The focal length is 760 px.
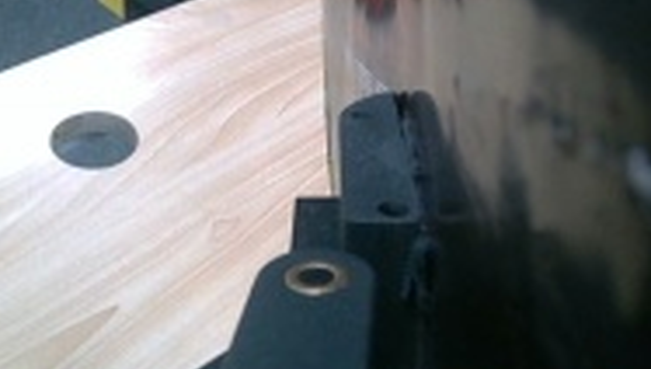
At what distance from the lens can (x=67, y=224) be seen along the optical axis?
1.316ft

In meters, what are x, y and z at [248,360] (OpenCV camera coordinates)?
(-0.006, 0.015, 0.065)

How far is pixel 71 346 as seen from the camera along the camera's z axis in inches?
13.92

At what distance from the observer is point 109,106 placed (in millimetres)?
470

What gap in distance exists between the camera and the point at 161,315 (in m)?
0.373

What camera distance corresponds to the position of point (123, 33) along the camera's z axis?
52.6 cm

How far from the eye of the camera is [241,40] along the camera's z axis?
0.544 meters

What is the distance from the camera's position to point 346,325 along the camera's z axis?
6.9 centimetres

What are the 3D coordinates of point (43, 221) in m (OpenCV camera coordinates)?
(-0.147, 0.018, 0.400)

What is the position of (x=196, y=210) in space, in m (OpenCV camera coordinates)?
(-0.071, 0.014, 0.424)

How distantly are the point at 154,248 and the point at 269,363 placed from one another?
34.6cm

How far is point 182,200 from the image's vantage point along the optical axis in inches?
16.77

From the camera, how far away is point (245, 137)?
47.1 cm
